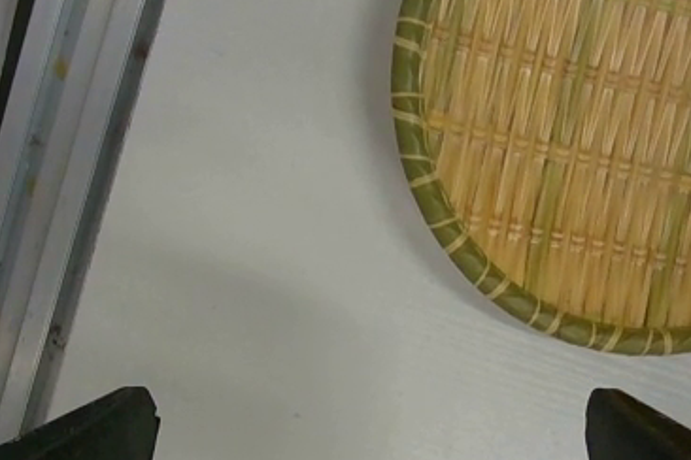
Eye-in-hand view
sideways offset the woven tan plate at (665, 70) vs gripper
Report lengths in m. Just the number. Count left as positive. -0.092
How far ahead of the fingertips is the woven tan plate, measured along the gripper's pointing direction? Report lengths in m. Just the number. 0.138
